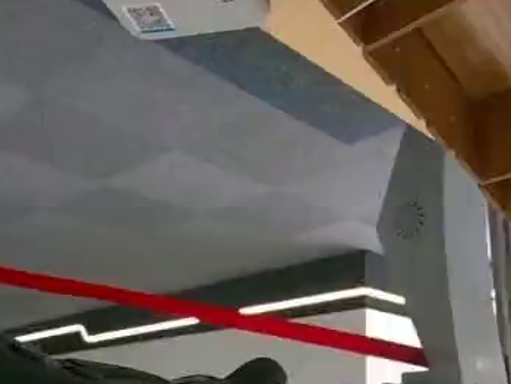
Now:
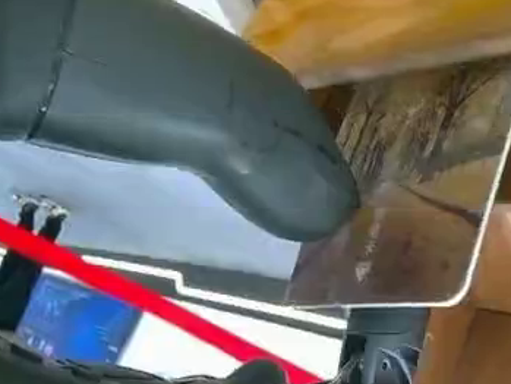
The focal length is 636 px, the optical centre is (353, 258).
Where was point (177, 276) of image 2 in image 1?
[81, 326]
